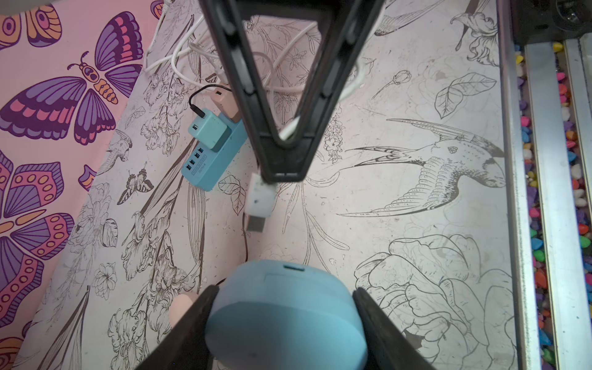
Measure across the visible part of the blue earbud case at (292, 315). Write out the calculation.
Physical size ≈ 5.1 cm
Edge pixels: (210, 315), (358, 315)
Size in pixels = 358 - 210 = 148 px
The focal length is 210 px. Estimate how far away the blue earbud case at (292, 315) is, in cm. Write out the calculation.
Distance from the camera = focal length * physical size / size in pixels = 210 * 5.1 / 148 = 7.2 cm
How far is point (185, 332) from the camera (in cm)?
6.8
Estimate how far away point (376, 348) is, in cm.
7.0
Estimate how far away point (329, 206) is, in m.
0.259
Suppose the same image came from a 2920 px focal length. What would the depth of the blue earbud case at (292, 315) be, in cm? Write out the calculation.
Distance from the camera = focal length * physical size / size in pixels = 2920 * 5.1 / 148 = 100.6 cm
